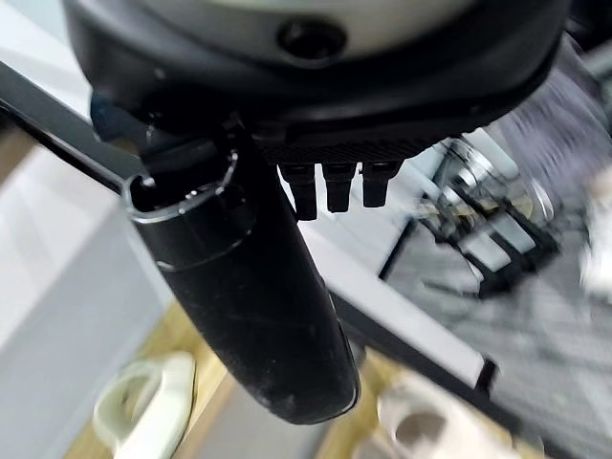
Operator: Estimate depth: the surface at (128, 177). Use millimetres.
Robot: Roughly 246 mm from the viewpoint.
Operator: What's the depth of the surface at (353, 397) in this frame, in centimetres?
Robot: Looks like 10.2 cm.
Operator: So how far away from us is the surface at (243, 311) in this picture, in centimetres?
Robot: 6.8 cm.
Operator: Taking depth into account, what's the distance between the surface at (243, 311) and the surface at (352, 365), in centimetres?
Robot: My estimate is 5.1 cm.
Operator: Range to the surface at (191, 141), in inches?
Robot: The depth is 2.2 in.
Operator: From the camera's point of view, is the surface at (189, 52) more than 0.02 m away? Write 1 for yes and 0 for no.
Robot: 1
